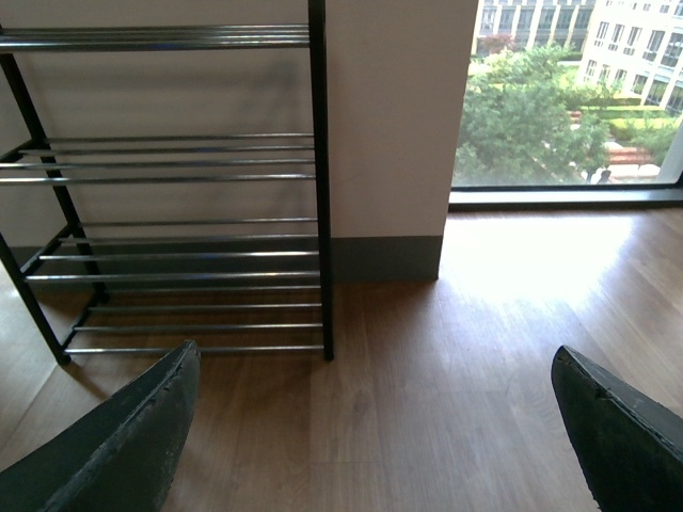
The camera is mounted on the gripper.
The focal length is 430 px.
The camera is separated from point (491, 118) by 1248 millimeters.
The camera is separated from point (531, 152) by 1310 millimeters.
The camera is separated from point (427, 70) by 679 millimeters.
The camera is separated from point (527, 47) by 1148 millimeters.
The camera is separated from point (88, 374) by 739 millimeters.
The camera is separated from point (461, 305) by 905 millimeters.
